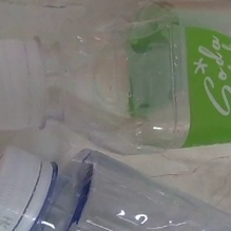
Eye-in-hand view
Prompt: What's the depth of point x=226, y=138 in this frame?
Response: 150 millimetres

Prompt: Nearer to camera: point x=229, y=39, or point x=199, y=187?
Response: point x=229, y=39

Prompt: Please report the distance between the lens and point x=41, y=215.
Response: 138 millimetres

Prompt: How far does point x=149, y=117 lie from the point of view of this shot?
Response: 141 millimetres

